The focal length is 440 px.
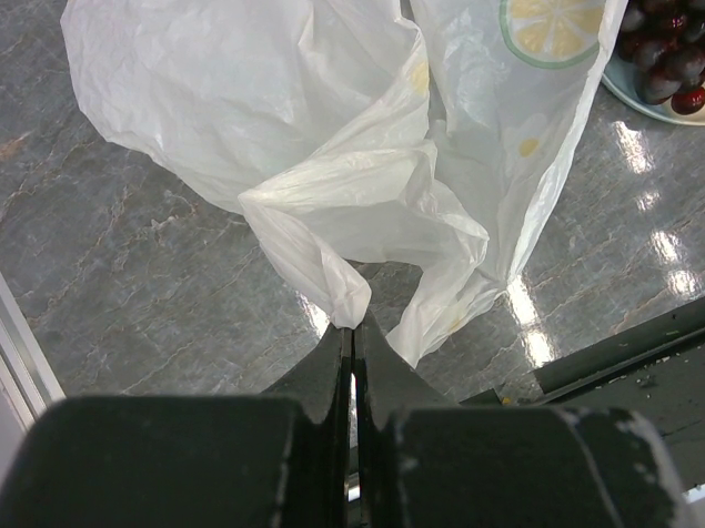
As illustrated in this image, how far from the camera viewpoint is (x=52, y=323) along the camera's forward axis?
0.341 metres

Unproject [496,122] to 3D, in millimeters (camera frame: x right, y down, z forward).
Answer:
(88, -87, 265)

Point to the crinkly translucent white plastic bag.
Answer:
(331, 109)

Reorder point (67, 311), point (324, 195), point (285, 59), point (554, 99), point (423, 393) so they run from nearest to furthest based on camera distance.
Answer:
point (423, 393) → point (324, 195) → point (285, 59) → point (554, 99) → point (67, 311)

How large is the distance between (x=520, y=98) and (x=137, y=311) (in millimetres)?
311

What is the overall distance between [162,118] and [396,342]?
0.602 ft

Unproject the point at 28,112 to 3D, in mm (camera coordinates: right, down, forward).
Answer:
(-242, -113, 327)

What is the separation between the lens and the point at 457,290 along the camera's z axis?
7.16 inches

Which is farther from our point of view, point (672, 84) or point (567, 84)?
point (672, 84)

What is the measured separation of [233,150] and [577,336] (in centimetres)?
29.7

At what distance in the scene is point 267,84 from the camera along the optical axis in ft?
0.728

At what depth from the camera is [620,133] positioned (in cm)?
33.4

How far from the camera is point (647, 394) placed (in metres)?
0.352

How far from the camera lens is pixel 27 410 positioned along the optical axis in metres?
0.359

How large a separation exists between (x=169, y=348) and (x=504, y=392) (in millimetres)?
277

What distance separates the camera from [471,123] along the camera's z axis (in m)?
0.276

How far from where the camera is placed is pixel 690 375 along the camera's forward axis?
351 mm

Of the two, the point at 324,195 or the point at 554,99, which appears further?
the point at 554,99
